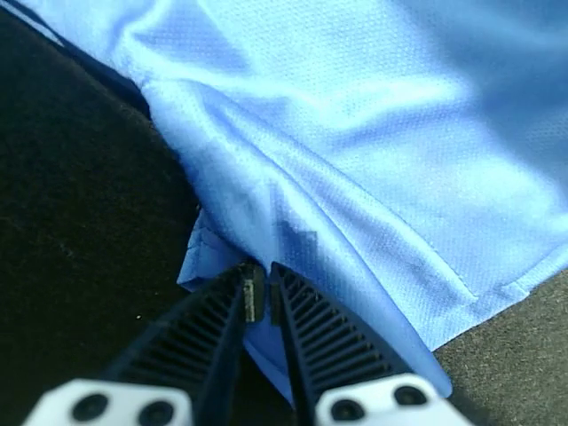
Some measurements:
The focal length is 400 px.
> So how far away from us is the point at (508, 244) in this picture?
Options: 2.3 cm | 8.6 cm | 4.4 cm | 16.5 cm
16.5 cm
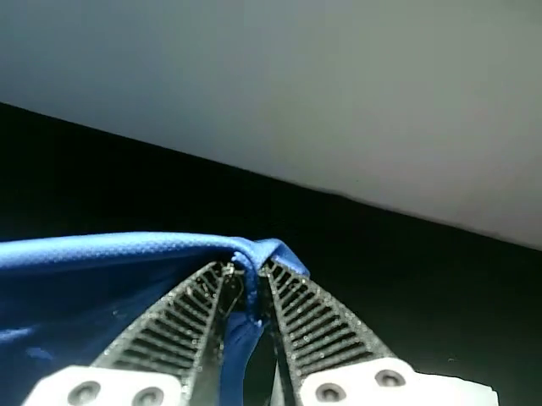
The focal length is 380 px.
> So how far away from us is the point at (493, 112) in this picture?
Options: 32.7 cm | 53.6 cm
32.7 cm
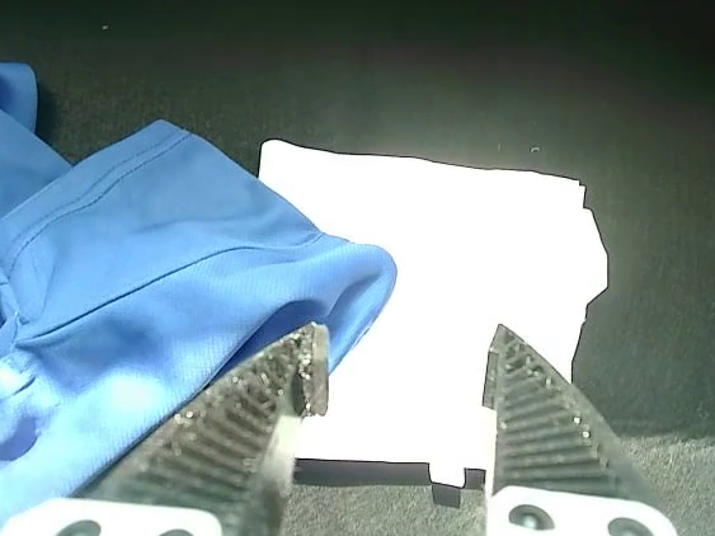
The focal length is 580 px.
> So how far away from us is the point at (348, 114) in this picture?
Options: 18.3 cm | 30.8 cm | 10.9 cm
30.8 cm
